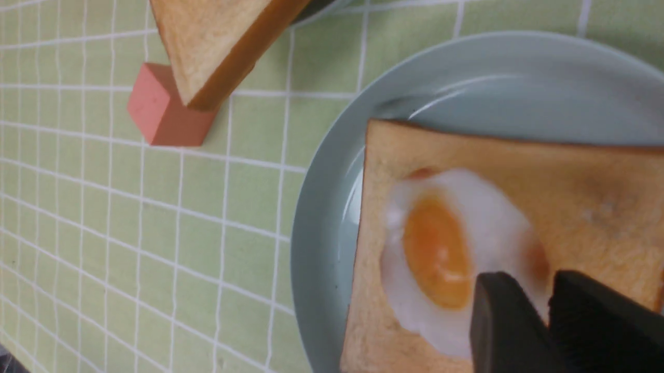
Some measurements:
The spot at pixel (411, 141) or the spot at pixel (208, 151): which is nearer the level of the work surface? The one that's lower is the spot at pixel (208, 151).
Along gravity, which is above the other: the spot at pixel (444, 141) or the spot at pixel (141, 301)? Of the spot at pixel (444, 141) and the spot at pixel (141, 301), the spot at pixel (444, 141) is higher.
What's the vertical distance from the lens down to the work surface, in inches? The lens's height over the work surface is 7.5in.
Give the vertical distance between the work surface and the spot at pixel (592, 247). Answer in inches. The spot at pixel (592, 247) is 0.8in above the work surface.
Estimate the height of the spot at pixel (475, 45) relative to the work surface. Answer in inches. The spot at pixel (475, 45) is 0.7in above the work surface.
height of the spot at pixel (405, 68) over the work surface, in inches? Measured up from the work surface, the spot at pixel (405, 68) is at 0.7in.
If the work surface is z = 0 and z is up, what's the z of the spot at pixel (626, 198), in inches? Measured up from the work surface, the spot at pixel (626, 198) is at 0.8in.
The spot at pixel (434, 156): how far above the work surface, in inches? The spot at pixel (434, 156) is 0.8in above the work surface.
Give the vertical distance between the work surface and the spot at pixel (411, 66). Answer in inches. Measured up from the work surface, the spot at pixel (411, 66) is at 0.7in.
